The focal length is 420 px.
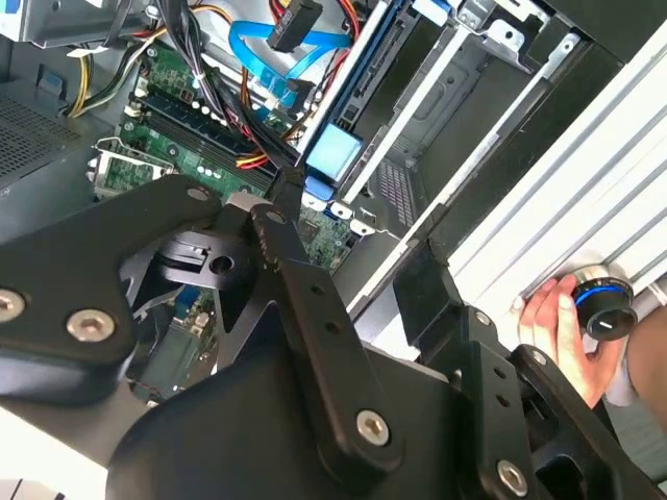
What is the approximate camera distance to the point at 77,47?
10.09 inches

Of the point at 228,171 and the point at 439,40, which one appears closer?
the point at 439,40

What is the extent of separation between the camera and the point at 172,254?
0.10 meters

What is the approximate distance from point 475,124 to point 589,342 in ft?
0.99

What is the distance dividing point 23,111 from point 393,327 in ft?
1.12

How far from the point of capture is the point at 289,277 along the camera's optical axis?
0.280 ft

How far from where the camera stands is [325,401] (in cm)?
6.3

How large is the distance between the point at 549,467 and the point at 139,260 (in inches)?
3.89

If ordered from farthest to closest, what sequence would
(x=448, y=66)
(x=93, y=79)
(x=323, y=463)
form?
(x=93, y=79), (x=448, y=66), (x=323, y=463)

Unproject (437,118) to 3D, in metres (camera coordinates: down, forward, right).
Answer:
(-0.113, 0.359, 0.092)

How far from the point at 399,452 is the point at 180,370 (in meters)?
0.40

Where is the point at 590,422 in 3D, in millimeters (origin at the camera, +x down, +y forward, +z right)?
(40, 94, 59)

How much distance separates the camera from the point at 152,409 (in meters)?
0.06

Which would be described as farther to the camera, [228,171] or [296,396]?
[228,171]

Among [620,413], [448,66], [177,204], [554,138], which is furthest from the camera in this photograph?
[620,413]

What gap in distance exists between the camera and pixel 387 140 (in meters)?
0.22

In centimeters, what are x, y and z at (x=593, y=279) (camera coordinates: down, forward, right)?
(3.2, 41.6, 26.6)

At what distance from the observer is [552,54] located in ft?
0.60

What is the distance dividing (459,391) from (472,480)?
26 millimetres

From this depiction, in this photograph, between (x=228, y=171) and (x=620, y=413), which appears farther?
(x=620, y=413)

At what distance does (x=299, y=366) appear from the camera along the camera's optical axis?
0.07m

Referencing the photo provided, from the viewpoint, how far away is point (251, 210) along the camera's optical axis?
110 mm

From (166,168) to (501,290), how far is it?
369 mm
